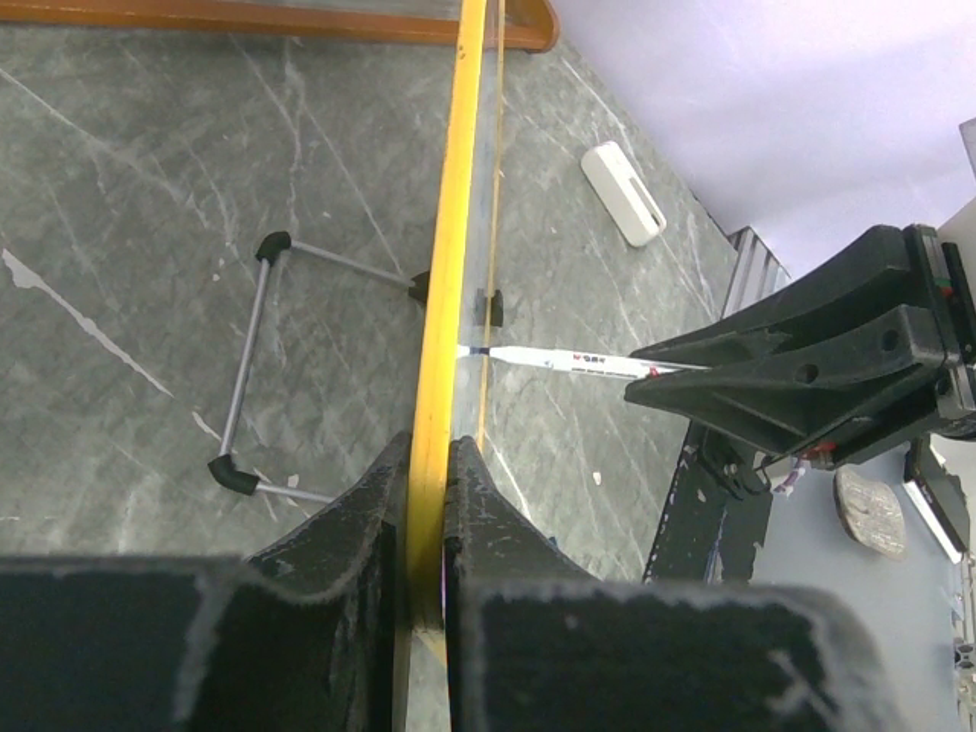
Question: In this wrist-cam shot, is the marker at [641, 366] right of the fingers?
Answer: yes

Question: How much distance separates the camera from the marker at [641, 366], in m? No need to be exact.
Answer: ~0.30 m

